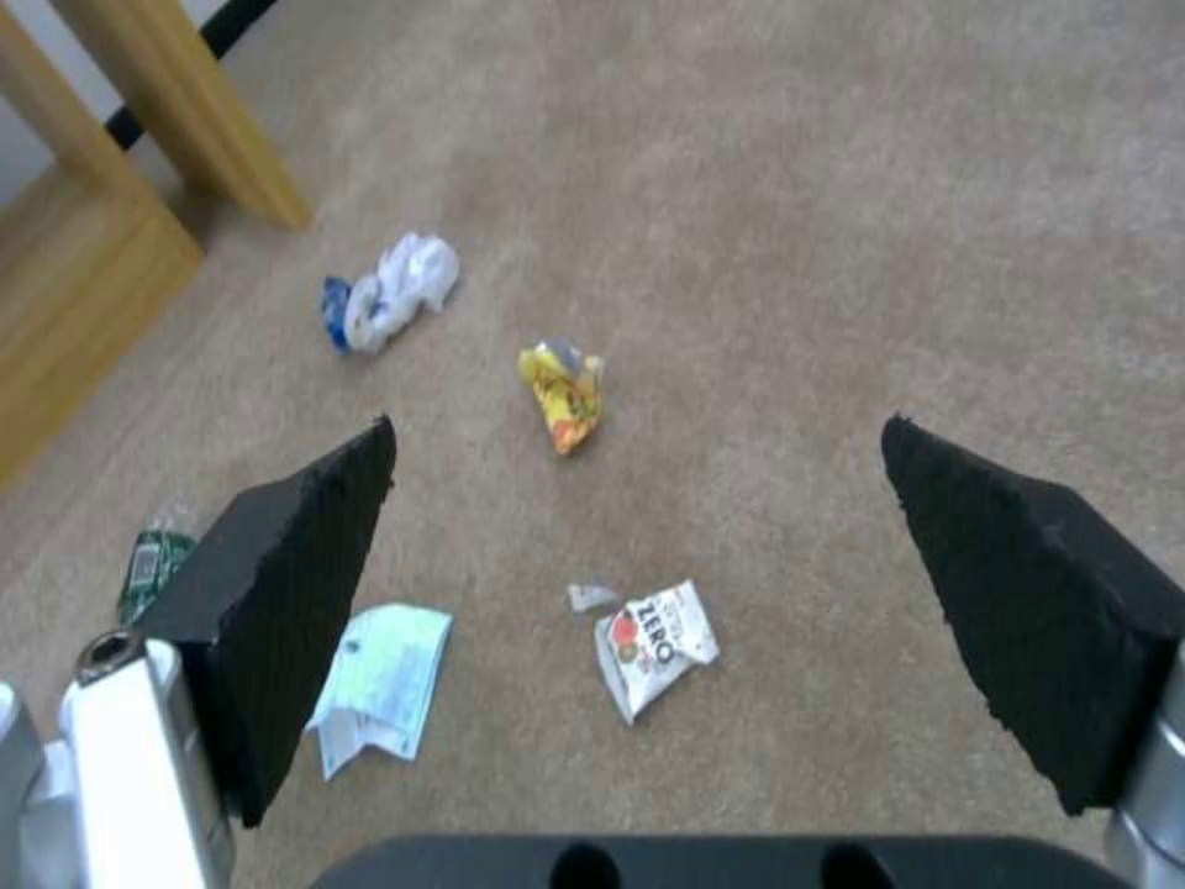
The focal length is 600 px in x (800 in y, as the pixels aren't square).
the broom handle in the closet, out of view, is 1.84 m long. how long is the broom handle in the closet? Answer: the broom handle is 1.84 m long.
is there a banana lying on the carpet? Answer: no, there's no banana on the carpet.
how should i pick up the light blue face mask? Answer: pinch it gently by an edge or a raised fold, since it's thin and lies close to the floor.
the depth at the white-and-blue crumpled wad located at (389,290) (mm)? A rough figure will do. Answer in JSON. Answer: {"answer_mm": 626}
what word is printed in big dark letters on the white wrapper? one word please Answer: zero
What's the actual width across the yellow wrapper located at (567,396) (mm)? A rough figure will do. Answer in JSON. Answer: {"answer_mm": 60}
